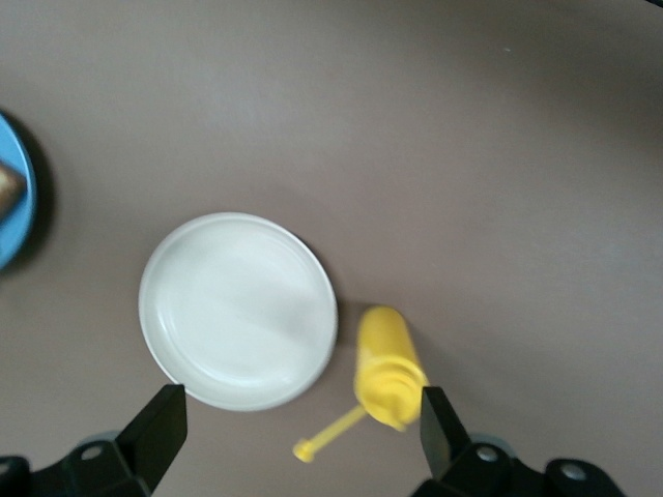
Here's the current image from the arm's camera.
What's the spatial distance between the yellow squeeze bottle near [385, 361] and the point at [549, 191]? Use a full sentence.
The 3D distance between the yellow squeeze bottle near [385, 361] and the point at [549, 191] comes to 9.6 in.
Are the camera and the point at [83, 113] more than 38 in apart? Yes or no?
No
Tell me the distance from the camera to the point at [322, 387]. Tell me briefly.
The point at [322, 387] is at a depth of 16.7 in.
